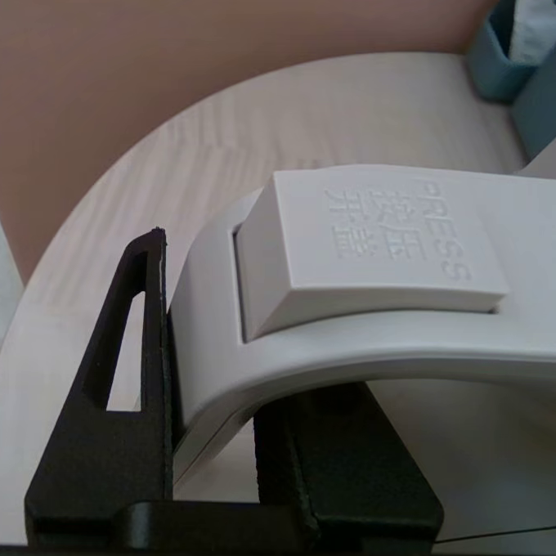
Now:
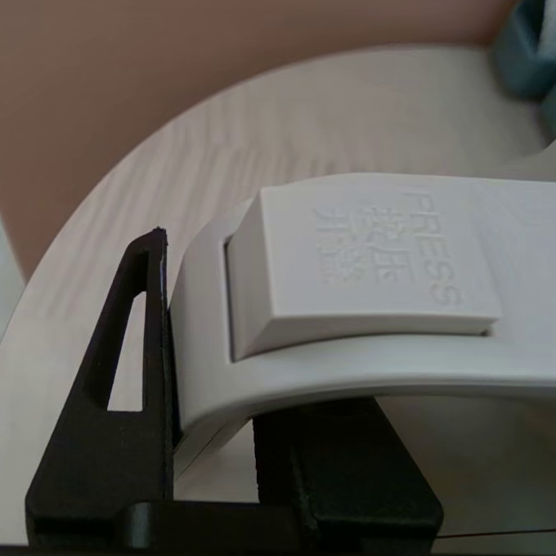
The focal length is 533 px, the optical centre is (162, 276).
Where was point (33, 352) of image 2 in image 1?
[40, 335]
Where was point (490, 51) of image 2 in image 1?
[464, 56]
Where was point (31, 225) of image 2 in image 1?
[30, 226]
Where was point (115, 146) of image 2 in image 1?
[112, 147]
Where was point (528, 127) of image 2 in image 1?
[501, 129]
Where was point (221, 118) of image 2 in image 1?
[214, 118]
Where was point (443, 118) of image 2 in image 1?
[421, 119]
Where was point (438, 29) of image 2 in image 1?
[417, 35]
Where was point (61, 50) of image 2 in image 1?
[60, 54]
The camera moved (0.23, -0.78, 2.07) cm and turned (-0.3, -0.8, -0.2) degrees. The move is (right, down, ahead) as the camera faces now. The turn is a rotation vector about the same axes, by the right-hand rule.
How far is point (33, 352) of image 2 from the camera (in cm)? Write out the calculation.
Match in image 1: (40, 335)
Lens distortion: small
Without the rotation = (40, 335) rotated by (0.3, 0.8, 0.2) degrees = (48, 332)
Parallax in y = 332 - 352 = -20 px
Pixels from centre = 332 - 276 = 56 px
Depth = (focal length * move down - pixels from centre * move ahead) / parallax = (533 * (-0.78) - 56 * 2.07) / (-20) = (-415.74 - 115.92) / (-20) = -531.66 / (-20) = 26.6 cm
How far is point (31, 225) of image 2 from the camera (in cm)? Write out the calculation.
Match in image 1: (30, 226)
Lens distortion: small
Without the rotation = (30, 226) rotated by (0.3, 0.8, 0.2) degrees = (38, 223)
Parallax in x = 38 - 31 = 7 px, too small to triangulate
Depth by eye ≈ 68.9 cm
